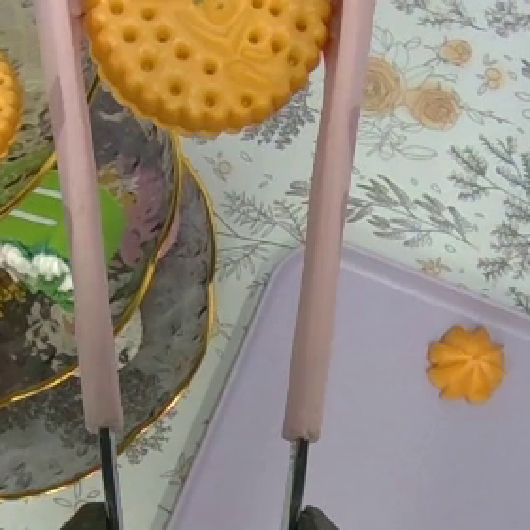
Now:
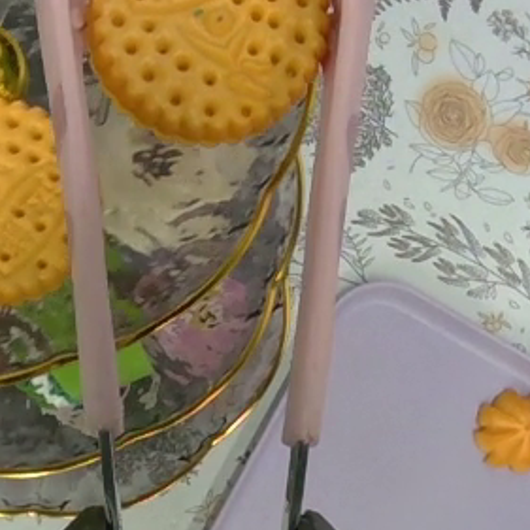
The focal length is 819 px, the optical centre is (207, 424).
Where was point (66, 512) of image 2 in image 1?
[49, 488]
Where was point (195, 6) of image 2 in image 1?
moved
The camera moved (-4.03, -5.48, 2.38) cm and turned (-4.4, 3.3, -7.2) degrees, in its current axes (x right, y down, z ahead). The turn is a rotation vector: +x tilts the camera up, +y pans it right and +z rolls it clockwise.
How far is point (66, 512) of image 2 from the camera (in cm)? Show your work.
In image 1: (49, 488)
Lens distortion: small
Without the rotation = (49, 488) rotated by (4.4, -3.3, 7.2) degrees = (-3, 402)
Disparity in y = 402 - 512 = -110 px
Pixels from centre = 402 - 424 = -22 px
Depth = (focal length * move down - pixels from centre * move ahead) / disparity = (819 * (-5.48) - (-22) * 2.38) / (-110) = (-4488.12 - (-52.36)) / (-110) = -4435.76 / (-110) = 40.3 cm
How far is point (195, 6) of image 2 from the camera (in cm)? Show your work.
In image 1: it moved, so can't triangulate
Depth by eye ~ 14.6 cm
